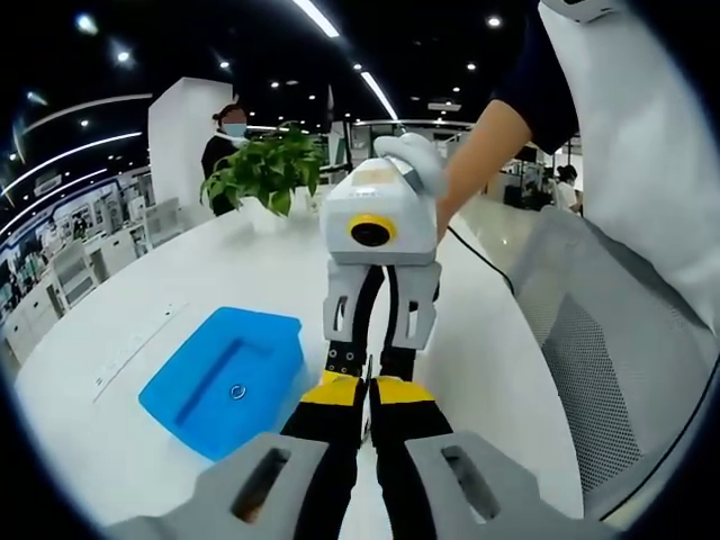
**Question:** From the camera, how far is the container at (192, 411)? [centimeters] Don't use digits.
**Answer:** Seventeen centimetres

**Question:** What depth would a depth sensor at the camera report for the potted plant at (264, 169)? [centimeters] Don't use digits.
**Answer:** Fifty-six centimetres

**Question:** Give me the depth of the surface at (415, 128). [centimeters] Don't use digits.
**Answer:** Four hundred ninety-seven centimetres

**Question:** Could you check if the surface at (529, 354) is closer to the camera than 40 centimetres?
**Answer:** Yes

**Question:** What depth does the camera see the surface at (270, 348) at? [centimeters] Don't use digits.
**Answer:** Twenty-six centimetres

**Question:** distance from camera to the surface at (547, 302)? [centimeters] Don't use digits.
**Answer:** Thirty centimetres

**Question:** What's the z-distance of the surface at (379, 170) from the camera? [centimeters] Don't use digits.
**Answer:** Thirteen centimetres

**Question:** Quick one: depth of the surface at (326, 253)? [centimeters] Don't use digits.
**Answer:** Fifty-two centimetres

